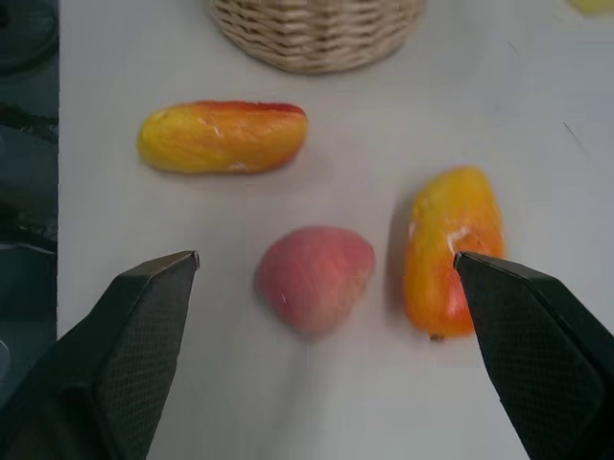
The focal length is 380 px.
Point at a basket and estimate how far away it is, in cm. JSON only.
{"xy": [299, 35], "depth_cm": 27.8}
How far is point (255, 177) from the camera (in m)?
0.28
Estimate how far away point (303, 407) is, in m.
0.21
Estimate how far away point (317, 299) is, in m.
0.20
